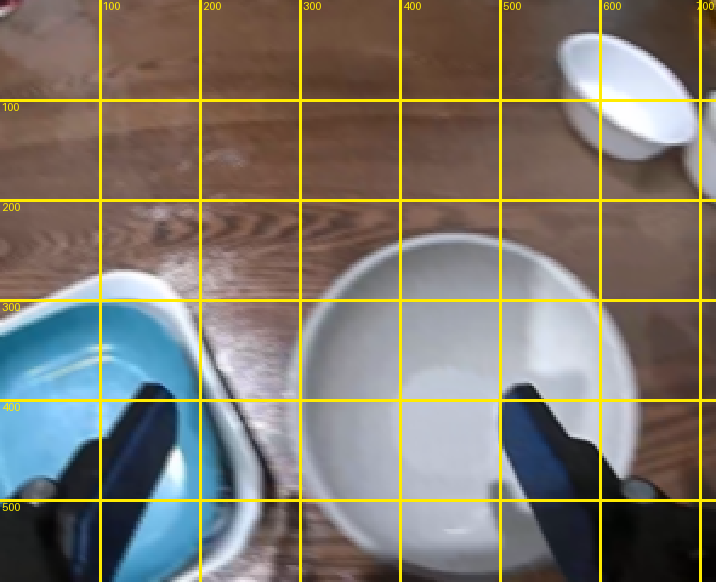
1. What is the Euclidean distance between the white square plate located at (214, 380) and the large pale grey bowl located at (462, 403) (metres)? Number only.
0.119
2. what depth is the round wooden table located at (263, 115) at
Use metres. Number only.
0.310
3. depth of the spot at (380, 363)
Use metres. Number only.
0.223
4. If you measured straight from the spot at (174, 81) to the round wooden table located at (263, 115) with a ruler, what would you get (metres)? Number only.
0.081
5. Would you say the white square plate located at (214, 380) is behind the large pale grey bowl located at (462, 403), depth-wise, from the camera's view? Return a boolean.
false
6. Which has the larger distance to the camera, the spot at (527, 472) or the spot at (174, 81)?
spot at (174, 81)
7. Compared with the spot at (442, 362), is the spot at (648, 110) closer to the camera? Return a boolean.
false
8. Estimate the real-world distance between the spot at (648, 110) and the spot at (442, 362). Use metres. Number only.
0.274
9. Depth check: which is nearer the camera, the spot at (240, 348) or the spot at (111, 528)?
spot at (111, 528)
